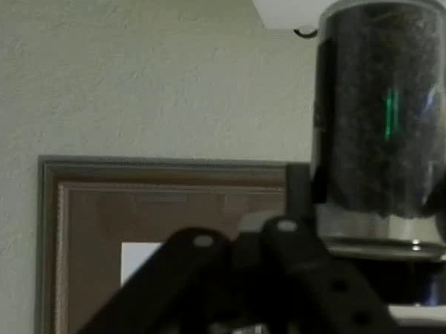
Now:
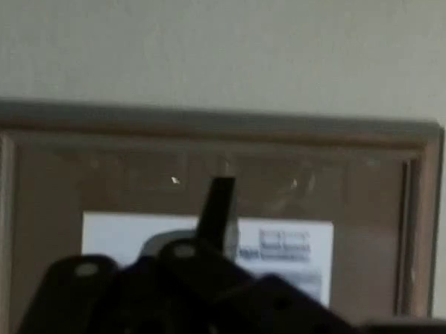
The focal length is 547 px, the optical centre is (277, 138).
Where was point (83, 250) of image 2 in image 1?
[122, 269]
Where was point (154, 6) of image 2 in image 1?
[169, 84]
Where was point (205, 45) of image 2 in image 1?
[208, 112]
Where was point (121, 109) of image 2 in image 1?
[147, 162]
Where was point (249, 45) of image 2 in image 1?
[241, 112]
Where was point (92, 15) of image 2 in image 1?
[123, 92]
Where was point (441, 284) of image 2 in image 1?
hidden
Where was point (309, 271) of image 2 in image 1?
hidden
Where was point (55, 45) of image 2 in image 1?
[96, 115]
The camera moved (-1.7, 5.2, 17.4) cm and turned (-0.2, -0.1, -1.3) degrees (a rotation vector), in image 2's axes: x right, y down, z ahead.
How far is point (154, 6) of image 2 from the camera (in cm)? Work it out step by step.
In image 1: (169, 84)
Lens distortion: small
Corrected for the turn = (169, 84) rotated by (0.2, 0.1, 1.3) degrees = (171, 80)
Disparity in y = 80 - 6 = 74 px
Pixels from centre = 80 - 138 = -58 px
Depth = (focal length × move down - pixels from centre × move ahead) / disparity = (547 × 5.2 - (-58) × 17.4) / 74 = (2844.4 - (-1009.2)) / 74 = 3853.6 / 74 = 52.1 cm
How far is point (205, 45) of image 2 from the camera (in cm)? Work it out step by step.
In image 1: (208, 112)
Lens distortion: small
Corrected for the turn = (208, 112) rotated by (0.2, 0.1, 1.3) degrees = (210, 109)
Disparity in y = 109 - 45 = 64 px
Pixels from centre = 109 - 138 = -29 px
Depth = (focal length × move down - pixels from centre × move ahead) / disparity = (547 × 5.2 - (-29) × 17.4) / 64 = (2844.4 - (-504.6)) / 64 = 3349 / 64 = 52.3 cm
